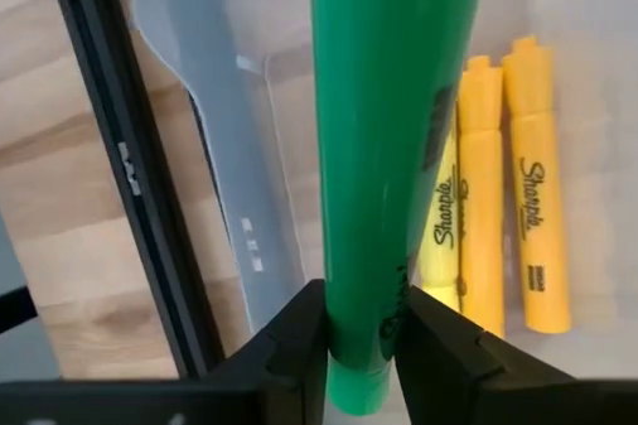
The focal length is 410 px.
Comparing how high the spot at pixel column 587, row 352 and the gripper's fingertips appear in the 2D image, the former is lower.
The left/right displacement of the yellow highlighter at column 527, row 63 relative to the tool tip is 67mm to the right.
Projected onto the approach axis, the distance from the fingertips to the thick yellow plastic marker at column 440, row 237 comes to 67mm.
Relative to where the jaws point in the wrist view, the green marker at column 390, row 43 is 60mm up.
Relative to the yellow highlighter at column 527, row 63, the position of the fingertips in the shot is lower.
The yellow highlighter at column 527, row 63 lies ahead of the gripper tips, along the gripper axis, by 70mm.
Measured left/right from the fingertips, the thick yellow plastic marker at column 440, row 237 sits 39mm to the right.
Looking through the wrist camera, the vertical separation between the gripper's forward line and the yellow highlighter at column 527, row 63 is 62mm up.
